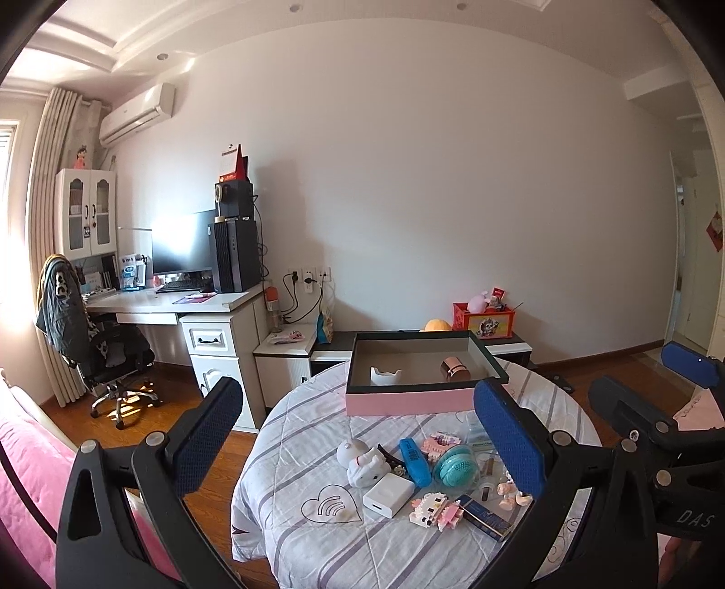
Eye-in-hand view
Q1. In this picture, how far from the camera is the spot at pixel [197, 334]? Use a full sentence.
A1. The spot at pixel [197, 334] sits 117.6 centimeters from the camera.

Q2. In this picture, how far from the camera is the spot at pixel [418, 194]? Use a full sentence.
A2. The spot at pixel [418, 194] sits 152.0 centimeters from the camera.

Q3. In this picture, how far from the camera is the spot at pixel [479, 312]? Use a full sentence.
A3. The spot at pixel [479, 312] sits 146.5 centimeters from the camera.

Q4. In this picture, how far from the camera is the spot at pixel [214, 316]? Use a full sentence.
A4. The spot at pixel [214, 316] sits 115.5 centimeters from the camera.

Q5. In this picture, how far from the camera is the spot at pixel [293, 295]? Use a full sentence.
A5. The spot at pixel [293, 295] sits 166.2 centimeters from the camera.

